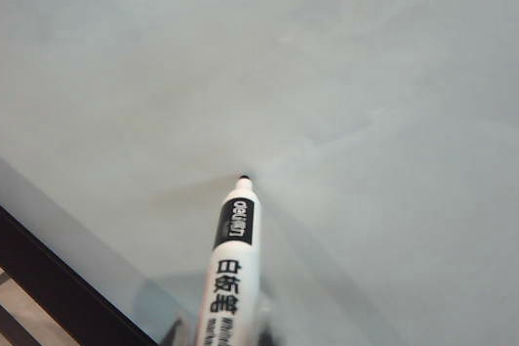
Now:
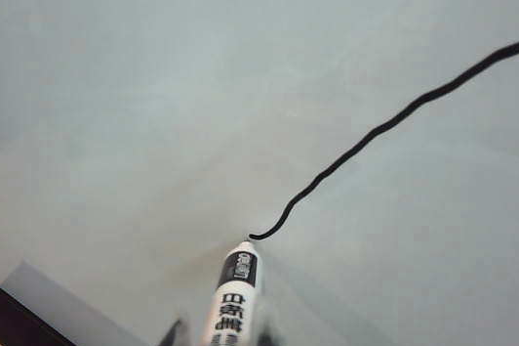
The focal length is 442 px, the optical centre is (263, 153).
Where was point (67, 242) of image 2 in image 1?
[41, 140]
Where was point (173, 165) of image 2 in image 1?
[168, 83]
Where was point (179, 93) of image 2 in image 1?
[187, 7]
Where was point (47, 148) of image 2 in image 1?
[28, 38]
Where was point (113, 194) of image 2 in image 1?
[98, 101]
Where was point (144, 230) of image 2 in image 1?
[128, 142]
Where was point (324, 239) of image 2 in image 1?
[316, 184]
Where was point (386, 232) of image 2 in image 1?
[381, 187]
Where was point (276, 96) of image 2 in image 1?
[296, 31]
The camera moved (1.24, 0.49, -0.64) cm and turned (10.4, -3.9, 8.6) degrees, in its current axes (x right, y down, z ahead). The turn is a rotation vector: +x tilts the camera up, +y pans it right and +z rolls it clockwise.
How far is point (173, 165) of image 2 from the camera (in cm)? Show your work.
In image 1: (168, 83)
Lens distortion: small
Corrected for the turn = (168, 83) rotated by (-10.4, 3.9, -8.6) degrees = (197, 176)
Shift in x = 197 - 173 = 24 px
Pixels from centre = 197 - 263 = -66 px
Depth = (focal length * move right - pixels from centre * move ahead) / shift = (442 * 1.24 - (-66) * (-0.64)) / 24 = (548.08 - 42.24) / 24 = 505.84 / 24 = 21.1 cm
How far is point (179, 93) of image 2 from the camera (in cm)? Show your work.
In image 1: (187, 7)
Lens distortion: small
Corrected for the turn = (187, 7) rotated by (-10.4, 3.9, -8.6) degrees = (206, 103)
Shift in x = 206 - 179 = 27 px
Pixels from centre = 206 - 263 = -57 px
Depth = (focal length * move right - pixels from centre * move ahead) / shift = (442 * 1.24 - (-57) * (-0.64)) / 27 = (548.08 - 36.48) / 27 = 511.6 / 27 = 18.9 cm
